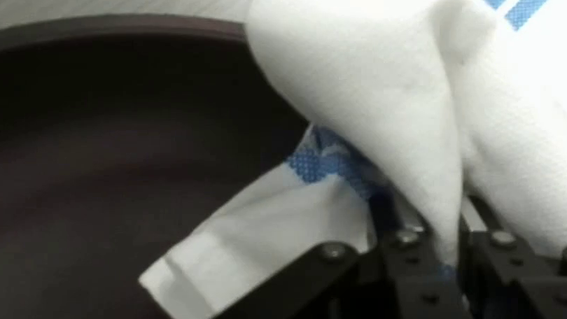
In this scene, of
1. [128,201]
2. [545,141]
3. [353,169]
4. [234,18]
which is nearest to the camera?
[545,141]

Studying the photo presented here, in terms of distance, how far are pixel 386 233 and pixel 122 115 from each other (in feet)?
0.337

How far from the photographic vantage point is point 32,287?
0.189m

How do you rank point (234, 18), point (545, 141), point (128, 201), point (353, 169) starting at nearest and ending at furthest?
1. point (545, 141)
2. point (353, 169)
3. point (128, 201)
4. point (234, 18)

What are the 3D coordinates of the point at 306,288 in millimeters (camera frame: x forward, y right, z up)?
(106, 5, -27)

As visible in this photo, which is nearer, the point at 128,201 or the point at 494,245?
the point at 494,245

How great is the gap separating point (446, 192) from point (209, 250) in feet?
0.282

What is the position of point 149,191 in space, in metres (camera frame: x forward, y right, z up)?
(0.192, -0.048, -0.012)

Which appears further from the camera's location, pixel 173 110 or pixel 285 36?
pixel 173 110

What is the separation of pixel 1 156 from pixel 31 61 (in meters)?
0.039

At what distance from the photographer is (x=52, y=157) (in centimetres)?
18.8

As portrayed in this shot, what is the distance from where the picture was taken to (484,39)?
0.148 metres

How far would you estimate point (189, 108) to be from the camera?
18.5cm

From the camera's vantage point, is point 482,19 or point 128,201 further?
point 128,201

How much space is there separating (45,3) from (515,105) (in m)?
0.193

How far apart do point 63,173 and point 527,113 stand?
15.7 centimetres

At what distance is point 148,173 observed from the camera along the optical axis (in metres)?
0.192

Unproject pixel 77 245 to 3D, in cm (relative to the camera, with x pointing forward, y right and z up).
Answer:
(19.2, -7.3, -3.1)

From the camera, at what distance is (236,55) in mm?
168

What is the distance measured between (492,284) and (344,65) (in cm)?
6.8

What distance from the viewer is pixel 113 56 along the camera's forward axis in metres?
0.169

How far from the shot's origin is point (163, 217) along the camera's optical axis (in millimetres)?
191

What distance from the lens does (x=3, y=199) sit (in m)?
0.190
